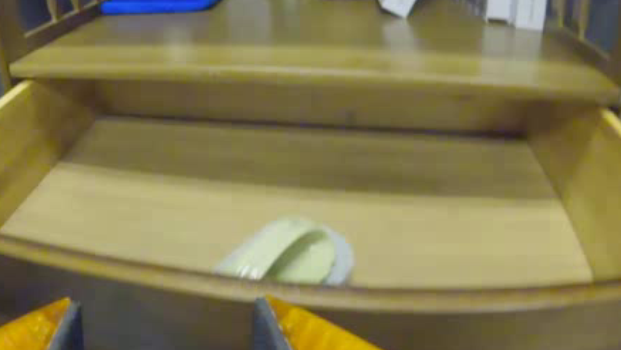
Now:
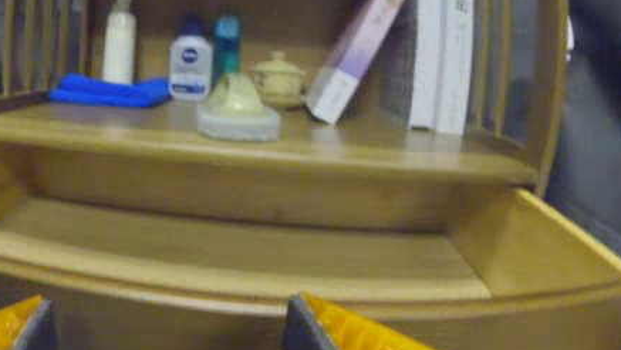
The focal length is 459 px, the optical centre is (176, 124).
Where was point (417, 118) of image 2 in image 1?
[494, 10]
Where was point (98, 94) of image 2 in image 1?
[152, 2]
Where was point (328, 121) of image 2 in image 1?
[400, 14]
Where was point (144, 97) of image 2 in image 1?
out of view
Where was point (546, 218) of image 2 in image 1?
out of view
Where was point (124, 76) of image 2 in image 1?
out of view
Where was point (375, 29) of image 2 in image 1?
out of view
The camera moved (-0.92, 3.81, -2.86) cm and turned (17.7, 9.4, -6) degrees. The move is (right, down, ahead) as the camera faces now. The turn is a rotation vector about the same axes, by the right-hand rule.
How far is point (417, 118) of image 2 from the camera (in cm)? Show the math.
In image 1: (494, 10)
Lens distortion: too large to triangulate
Depth ~ 49.1 cm
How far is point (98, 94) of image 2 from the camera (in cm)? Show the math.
In image 1: (152, 2)
Lens distortion: too large to triangulate
Depth ~ 57.9 cm
